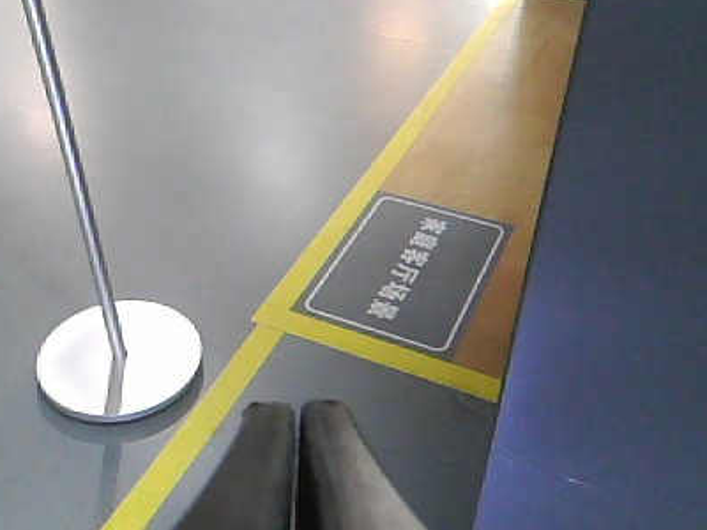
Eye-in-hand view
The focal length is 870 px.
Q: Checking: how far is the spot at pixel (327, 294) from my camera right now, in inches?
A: about 64.7 in
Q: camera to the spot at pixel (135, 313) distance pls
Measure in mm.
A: about 1505 mm
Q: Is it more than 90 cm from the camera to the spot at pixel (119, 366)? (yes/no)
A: yes
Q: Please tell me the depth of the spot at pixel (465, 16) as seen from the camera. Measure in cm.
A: about 275.0 cm
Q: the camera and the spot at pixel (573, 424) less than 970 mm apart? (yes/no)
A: yes
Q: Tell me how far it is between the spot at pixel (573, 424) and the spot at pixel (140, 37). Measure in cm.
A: about 224.3 cm
